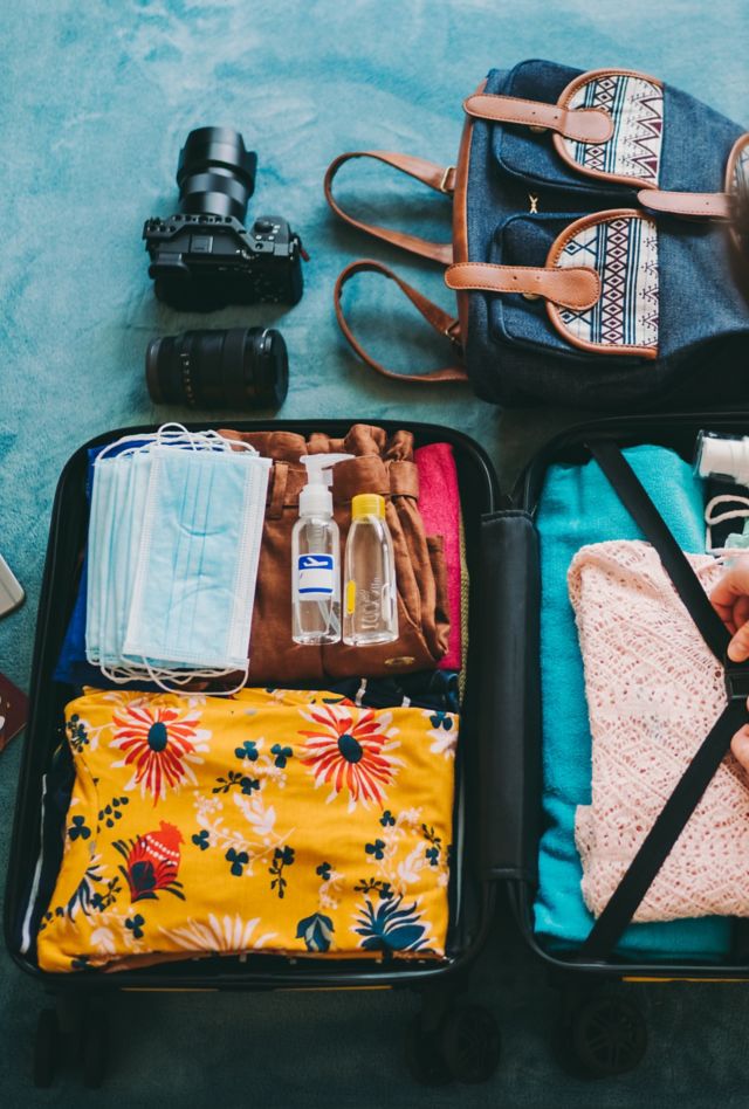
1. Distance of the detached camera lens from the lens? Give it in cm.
The detached camera lens is at a depth of 111.8 cm.
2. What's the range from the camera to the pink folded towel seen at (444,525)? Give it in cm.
The camera sees the pink folded towel seen at (444,525) at a depth of 101.5 cm.
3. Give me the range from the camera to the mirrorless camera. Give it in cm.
The mirrorless camera has a depth from the camera of 114.2 cm.
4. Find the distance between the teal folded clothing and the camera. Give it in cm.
The distance between the lens and the teal folded clothing is 96.5 cm.
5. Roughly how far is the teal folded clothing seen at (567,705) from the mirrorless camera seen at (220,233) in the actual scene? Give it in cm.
The straight-line distance between the teal folded clothing seen at (567,705) and the mirrorless camera seen at (220,233) is 53.0 cm.
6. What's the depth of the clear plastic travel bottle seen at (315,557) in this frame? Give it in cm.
From the lens, the clear plastic travel bottle seen at (315,557) is about 95.1 cm away.
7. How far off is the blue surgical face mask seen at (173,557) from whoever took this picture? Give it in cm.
The photo places the blue surgical face mask seen at (173,557) at a depth of 97.4 cm.
